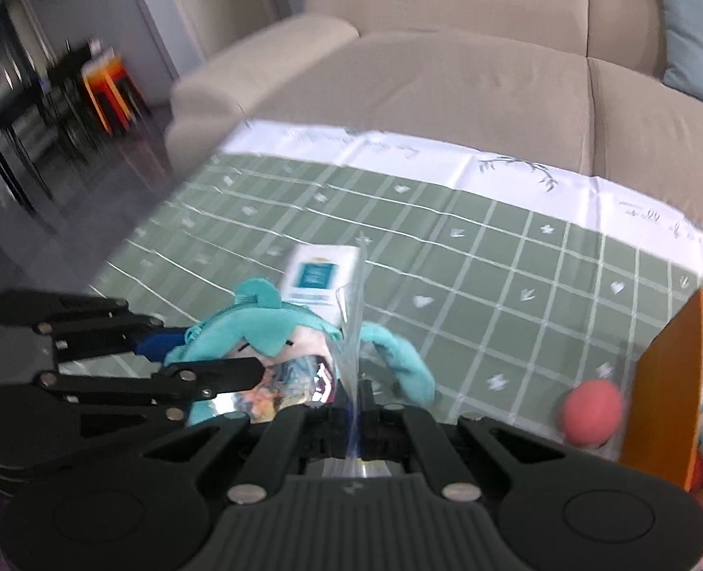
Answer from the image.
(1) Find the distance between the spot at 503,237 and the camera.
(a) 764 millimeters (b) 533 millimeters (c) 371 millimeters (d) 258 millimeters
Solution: (c) 371 millimeters
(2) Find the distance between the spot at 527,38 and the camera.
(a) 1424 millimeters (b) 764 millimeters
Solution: (b) 764 millimeters
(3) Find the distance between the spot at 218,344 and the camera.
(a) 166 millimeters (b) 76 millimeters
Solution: (a) 166 millimeters
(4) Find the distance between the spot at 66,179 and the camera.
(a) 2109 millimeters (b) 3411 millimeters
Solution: (a) 2109 millimeters
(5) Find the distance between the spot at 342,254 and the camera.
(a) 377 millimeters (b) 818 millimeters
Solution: (a) 377 millimeters
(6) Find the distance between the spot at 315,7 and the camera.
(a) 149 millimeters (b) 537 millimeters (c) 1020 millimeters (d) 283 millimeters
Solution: (c) 1020 millimeters
